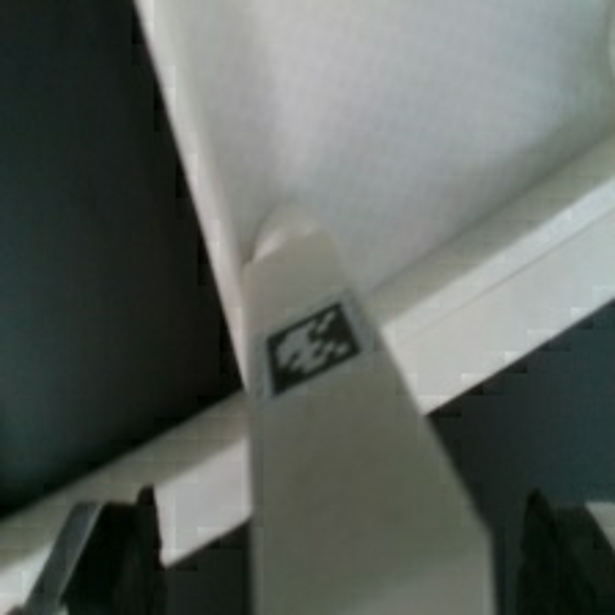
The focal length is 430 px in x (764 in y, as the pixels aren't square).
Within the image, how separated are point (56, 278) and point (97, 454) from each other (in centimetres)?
4.8

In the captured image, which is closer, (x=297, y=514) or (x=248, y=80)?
(x=297, y=514)

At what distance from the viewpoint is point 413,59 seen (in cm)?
18.0

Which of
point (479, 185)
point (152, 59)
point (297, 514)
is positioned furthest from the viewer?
point (479, 185)

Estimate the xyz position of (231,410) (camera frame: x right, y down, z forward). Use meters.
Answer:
(-0.035, 0.027, 0.191)

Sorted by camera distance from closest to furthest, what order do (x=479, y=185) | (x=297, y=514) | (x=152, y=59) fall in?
(x=297, y=514) < (x=152, y=59) < (x=479, y=185)

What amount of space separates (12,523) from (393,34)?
0.674 feet

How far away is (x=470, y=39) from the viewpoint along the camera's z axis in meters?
0.18

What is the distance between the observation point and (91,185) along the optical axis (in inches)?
6.97

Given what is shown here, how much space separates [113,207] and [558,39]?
19.0 cm

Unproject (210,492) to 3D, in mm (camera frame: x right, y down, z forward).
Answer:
(-41, 43, 173)

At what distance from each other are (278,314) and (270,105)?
0.245 ft

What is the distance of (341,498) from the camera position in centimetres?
6.9

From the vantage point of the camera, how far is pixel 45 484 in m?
0.20

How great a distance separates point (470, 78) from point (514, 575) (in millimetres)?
151

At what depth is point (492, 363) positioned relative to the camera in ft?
0.59

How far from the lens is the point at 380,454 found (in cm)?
7.3

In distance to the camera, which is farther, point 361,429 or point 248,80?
point 248,80

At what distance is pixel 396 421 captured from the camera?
77mm

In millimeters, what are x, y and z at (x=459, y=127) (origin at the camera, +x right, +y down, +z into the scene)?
(64, -42, 187)

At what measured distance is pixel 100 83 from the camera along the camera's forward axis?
17.1cm

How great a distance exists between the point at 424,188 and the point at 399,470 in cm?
13.3

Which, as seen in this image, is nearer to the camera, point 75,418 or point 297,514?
point 297,514
